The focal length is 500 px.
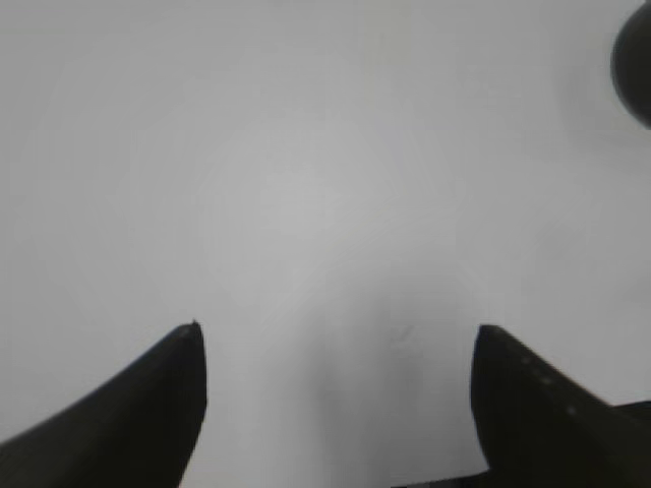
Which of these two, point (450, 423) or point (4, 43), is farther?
point (4, 43)

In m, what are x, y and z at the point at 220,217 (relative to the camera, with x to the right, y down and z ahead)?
(-0.072, -0.009, 0.334)

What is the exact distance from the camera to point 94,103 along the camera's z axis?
355 mm

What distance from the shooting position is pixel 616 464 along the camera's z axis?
6.6 centimetres

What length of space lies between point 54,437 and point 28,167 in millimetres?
335

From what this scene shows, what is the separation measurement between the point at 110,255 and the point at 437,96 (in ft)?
0.80

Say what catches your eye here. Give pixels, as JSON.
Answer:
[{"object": "mug", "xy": [636, 61]}]

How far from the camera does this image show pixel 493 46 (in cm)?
33.6

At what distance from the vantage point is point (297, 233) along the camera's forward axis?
1.074ft

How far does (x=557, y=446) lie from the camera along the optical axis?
0.08 meters

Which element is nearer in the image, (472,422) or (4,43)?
(472,422)

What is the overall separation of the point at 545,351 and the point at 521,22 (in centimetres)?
21.4

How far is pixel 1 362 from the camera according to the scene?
329 mm

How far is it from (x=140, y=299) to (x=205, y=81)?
155 millimetres

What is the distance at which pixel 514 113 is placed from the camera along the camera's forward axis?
1.074 feet

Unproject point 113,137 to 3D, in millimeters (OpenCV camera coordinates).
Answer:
(-149, -64, 349)

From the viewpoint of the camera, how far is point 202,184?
0.34m
